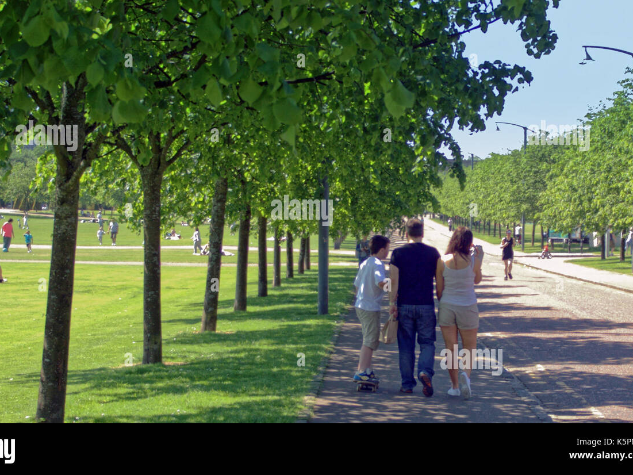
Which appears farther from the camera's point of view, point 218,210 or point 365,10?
point 218,210

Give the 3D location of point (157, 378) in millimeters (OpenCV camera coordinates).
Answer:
(-2119, 1871, 9866)

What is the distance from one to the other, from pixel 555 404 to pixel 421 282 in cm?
192

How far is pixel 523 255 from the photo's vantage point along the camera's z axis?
170 feet

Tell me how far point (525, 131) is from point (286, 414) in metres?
52.8

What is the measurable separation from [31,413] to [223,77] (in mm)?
5811

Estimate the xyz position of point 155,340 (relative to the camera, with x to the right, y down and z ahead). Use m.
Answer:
(-2.39, 1.52, 11.00)

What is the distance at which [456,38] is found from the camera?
820 centimetres

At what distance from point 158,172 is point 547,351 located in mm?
6758

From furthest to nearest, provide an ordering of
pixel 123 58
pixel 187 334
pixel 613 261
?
pixel 613 261
pixel 187 334
pixel 123 58

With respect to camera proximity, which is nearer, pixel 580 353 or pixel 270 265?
pixel 580 353

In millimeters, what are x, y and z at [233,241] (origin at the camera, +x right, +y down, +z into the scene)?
(-7662, 347, 68737)

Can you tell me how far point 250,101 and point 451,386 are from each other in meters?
5.91

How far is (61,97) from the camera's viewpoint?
7369 millimetres

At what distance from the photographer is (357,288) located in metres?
8.98

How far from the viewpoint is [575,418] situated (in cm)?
729

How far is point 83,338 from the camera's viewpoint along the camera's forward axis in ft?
49.7

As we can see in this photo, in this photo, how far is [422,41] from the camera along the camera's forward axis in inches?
318

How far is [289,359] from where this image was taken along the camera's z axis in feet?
35.7

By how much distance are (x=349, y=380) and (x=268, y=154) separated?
4.24 meters

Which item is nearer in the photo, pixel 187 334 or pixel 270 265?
pixel 187 334

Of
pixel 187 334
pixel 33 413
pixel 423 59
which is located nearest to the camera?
pixel 423 59
